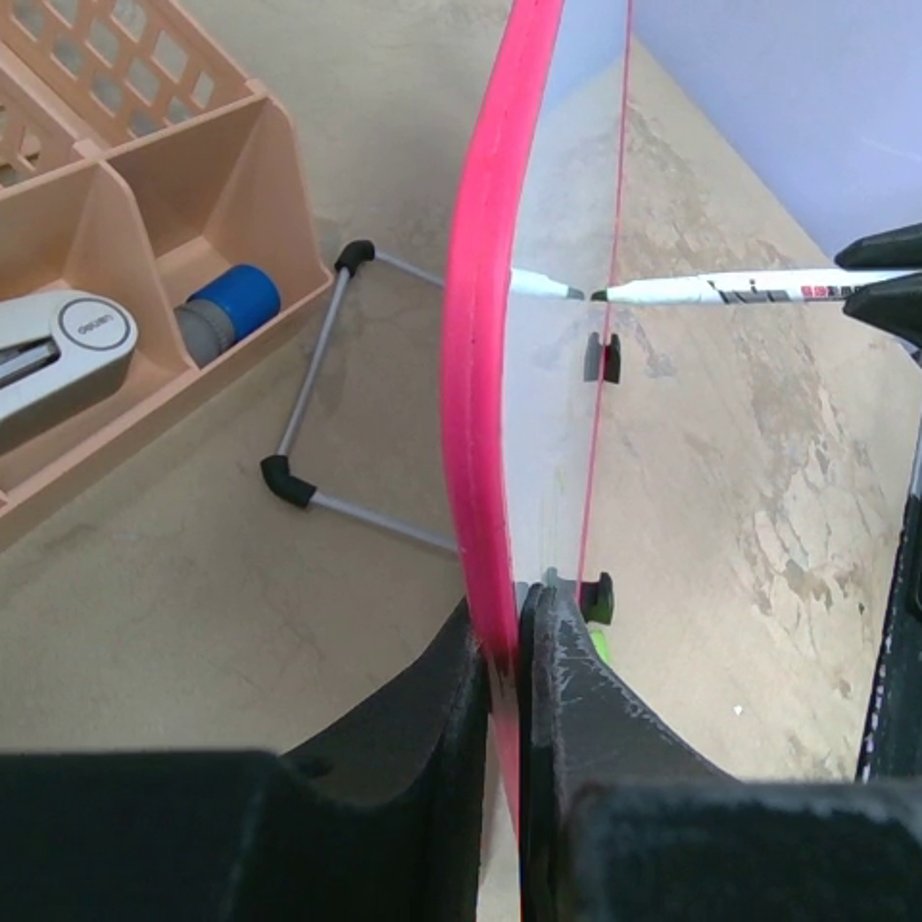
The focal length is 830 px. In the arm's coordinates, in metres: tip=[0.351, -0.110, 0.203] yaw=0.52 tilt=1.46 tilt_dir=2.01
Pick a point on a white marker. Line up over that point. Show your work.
White marker: at (801, 283)
Going straight down, the gripper lands at: (220, 806)
Error right in the picture ≈ 0.093 m
Error up in the picture ≈ 0.132 m
Picture right, in the arm's axes = (cos(yaw), sin(yaw)) = (cos(0.52), sin(0.52)) = (0.868, 0.497)
Picture up, in the arm's axes = (-sin(yaw), cos(yaw)) = (-0.497, 0.868)
Move = error right × picture right + error up × picture up = 0.093 × (0.868, 0.497) + 0.132 × (-0.497, 0.868) = (0.015, 0.161) m
Goal = tip + move = (0.351, -0.110) + (0.015, 0.161) = (0.366, 0.051) m
Length of the move = √(0.015² + 0.161²) = 0.162 m
Lined up to begin with (within 0.02 m)? 0.162 ≥ 0.02, so no
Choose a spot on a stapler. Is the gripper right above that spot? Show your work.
Stapler: at (25, 356)
Going straight down, the gripper lands at: (220, 806)
Error right in the picture ≈ -0.101 m
Error up in the picture ≈ 0.110 m
Picture right, in the arm's axes = (cos(yaw), sin(yaw)) = (cos(0.52), sin(0.52)) = (0.868, 0.497)
Picture up, in the arm's axes = (-sin(yaw), cos(yaw)) = (-0.497, 0.868)
Move = error right × picture right + error up × picture up = -0.101 × (0.868, 0.497) + 0.110 × (-0.497, 0.868) = (-0.142, 0.045) m
Goal = tip + move = (0.351, -0.110) + (-0.142, 0.045) = (0.209, -0.065) m
Length of the move = √((-0.142)² + 0.045²) = 0.149 m
Lined up (within 0.02 m)? 0.149 ≥ 0.02, so no
